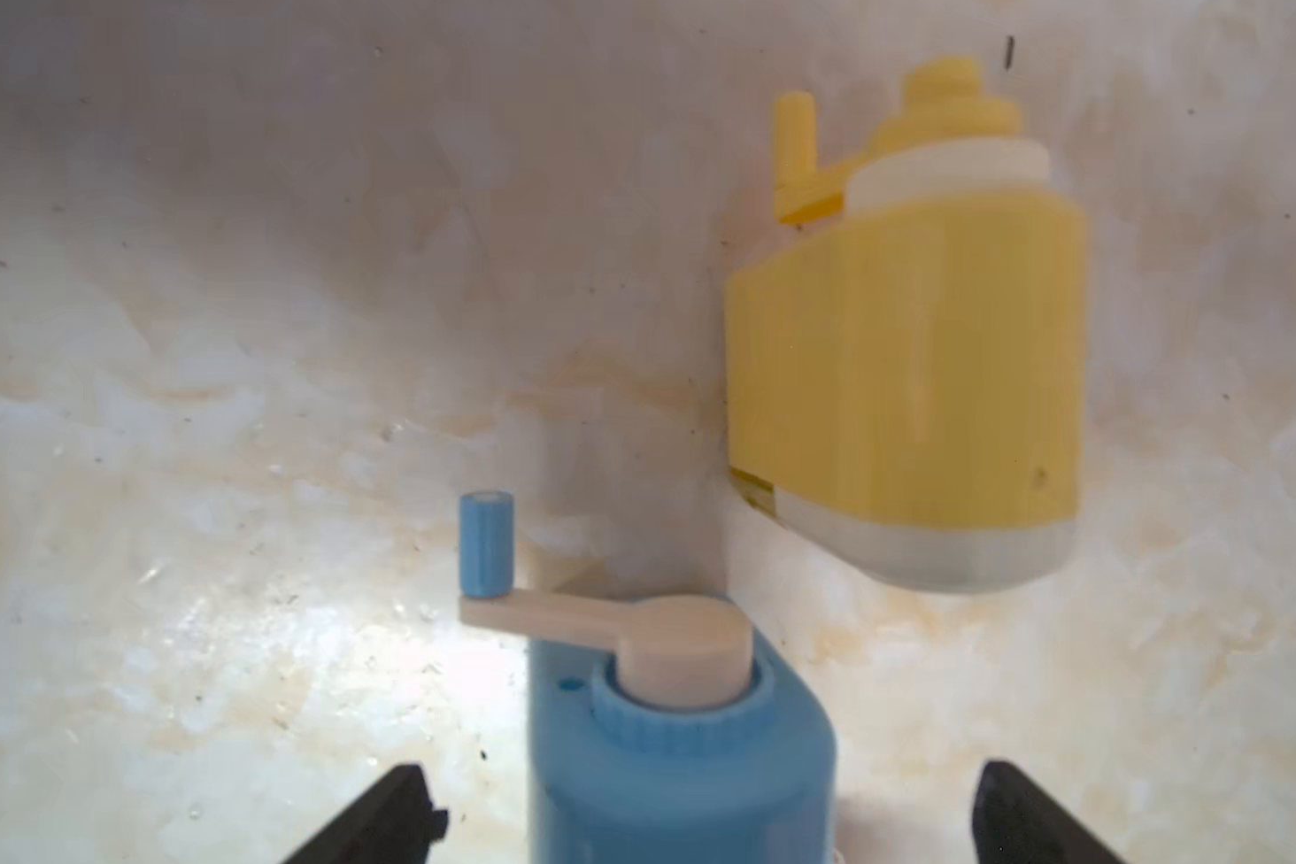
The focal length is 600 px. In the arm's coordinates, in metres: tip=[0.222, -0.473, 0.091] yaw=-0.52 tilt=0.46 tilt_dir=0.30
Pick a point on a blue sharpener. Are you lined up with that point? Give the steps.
Blue sharpener: at (681, 816)
Where the gripper would land: (698, 795)
Error right in the picture: about -0.005 m
Error up in the picture: about 0.002 m
Picture right, in the arm's axes = (cos(yaw), sin(yaw)) = (cos(-0.52), sin(-0.52)) = (0.868, -0.497)
Picture up, in the arm's axes = (-sin(yaw), cos(yaw)) = (0.497, 0.868)
Move = error right * picture right + error up * picture up = -0.005 * (0.868, -0.497) + 0.002 * (0.497, 0.868) = (-0.003, 0.004) m
Target = tip + move = (0.222, -0.473) + (-0.003, 0.004) = (0.219, -0.469) m
Distance to move = sqrt((-0.003)^2 + 0.004^2) = 0.005 m
Lined up (within 0.02 m)? 0.005 < 0.02, so yes
